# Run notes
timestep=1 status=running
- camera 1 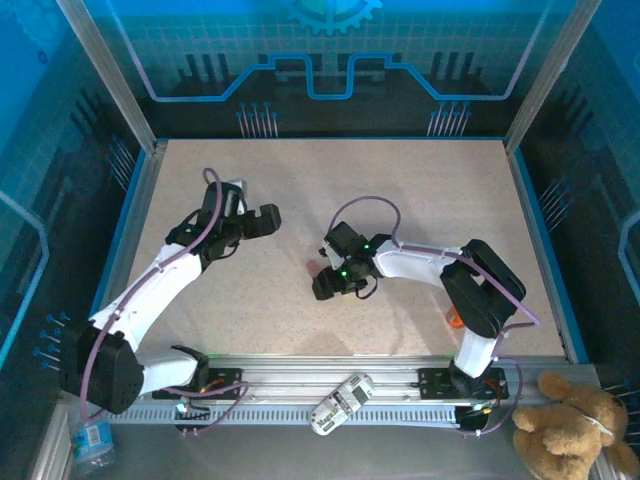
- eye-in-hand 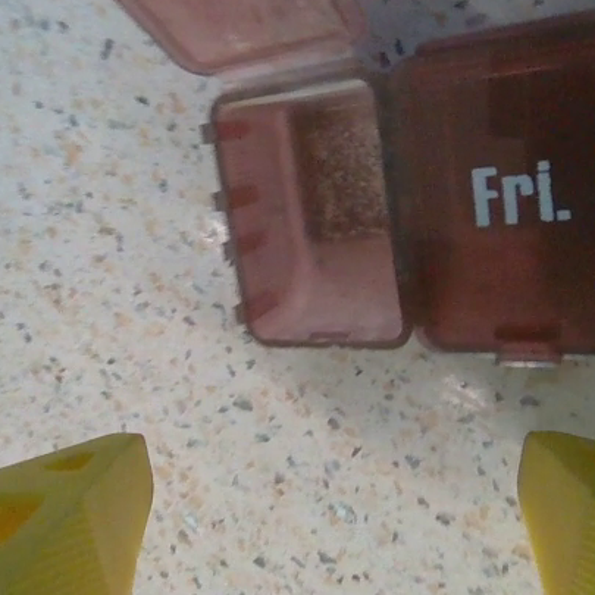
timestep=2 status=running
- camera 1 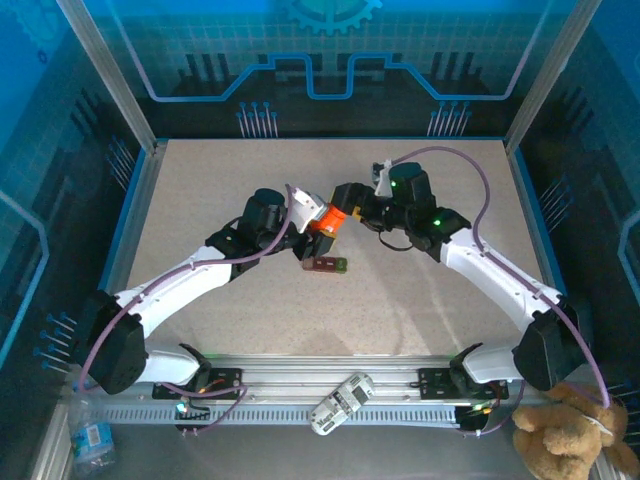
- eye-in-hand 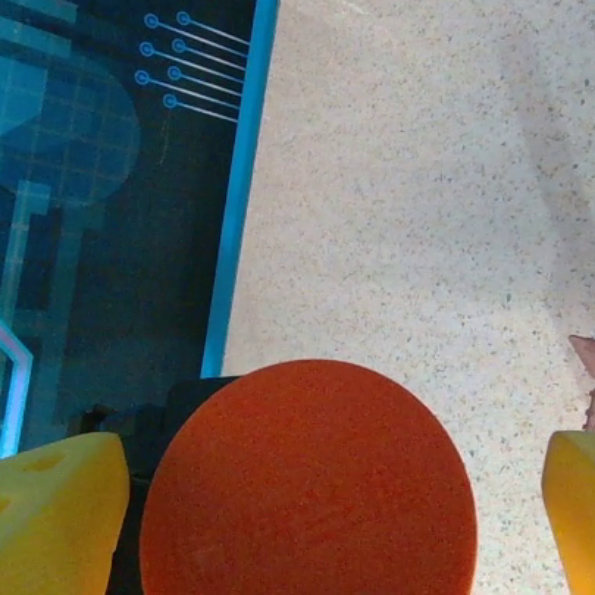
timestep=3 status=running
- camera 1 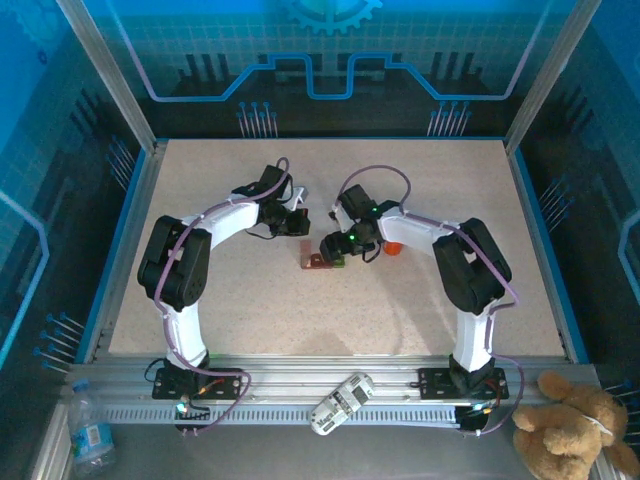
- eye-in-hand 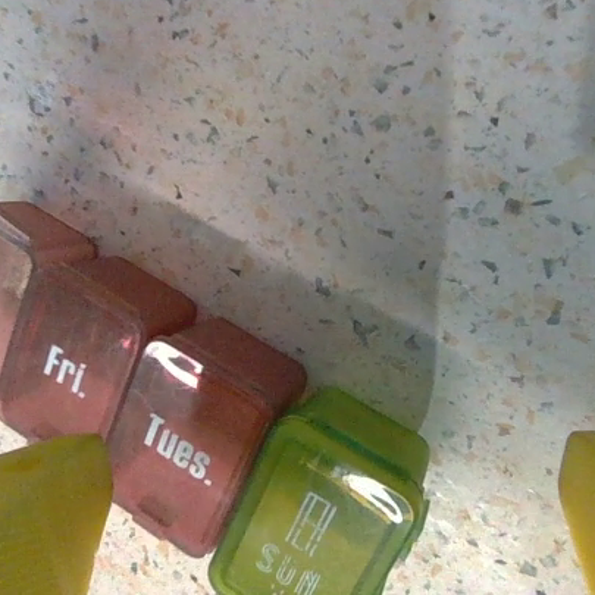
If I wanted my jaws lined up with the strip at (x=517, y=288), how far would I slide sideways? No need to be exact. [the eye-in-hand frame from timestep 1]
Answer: 0.02 meters to the right
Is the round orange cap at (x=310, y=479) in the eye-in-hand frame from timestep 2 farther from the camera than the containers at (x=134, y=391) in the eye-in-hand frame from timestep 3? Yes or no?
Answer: No
